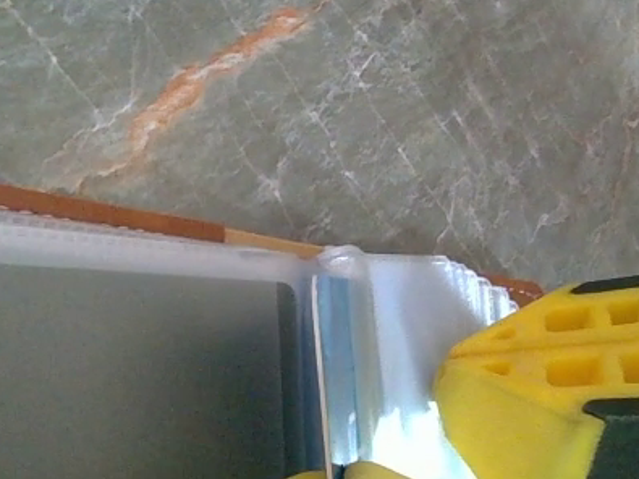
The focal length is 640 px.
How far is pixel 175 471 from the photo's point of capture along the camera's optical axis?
9.8 centimetres

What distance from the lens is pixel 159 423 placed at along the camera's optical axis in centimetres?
9.7

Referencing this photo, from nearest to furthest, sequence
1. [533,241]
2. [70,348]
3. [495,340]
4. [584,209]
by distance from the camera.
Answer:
[70,348]
[495,340]
[533,241]
[584,209]

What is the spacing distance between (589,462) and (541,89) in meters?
0.133

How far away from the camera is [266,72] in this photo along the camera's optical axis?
0.442ft

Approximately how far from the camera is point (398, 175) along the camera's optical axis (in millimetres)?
155

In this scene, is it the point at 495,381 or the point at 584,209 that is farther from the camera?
the point at 584,209

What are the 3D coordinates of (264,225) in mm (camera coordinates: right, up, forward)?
(-11, 3, 128)

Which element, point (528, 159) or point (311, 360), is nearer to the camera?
point (311, 360)

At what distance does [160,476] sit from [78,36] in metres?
0.074

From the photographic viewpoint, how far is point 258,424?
108mm

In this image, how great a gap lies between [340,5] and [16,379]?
0.110m

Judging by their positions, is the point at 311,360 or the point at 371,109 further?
the point at 371,109

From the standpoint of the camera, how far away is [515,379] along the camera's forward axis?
0.120m

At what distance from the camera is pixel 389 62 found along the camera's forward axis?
160 millimetres

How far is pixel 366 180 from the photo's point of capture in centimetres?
14.7

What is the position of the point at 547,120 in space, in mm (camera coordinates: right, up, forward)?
(74, 38, 203)

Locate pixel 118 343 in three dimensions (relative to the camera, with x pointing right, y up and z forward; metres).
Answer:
(-0.030, -0.016, 0.095)

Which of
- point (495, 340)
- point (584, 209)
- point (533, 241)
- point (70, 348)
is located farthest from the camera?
point (584, 209)

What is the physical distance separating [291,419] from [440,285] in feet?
0.171

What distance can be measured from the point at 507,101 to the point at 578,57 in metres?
0.054

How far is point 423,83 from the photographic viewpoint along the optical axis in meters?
0.167

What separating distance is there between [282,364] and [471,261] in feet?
0.240
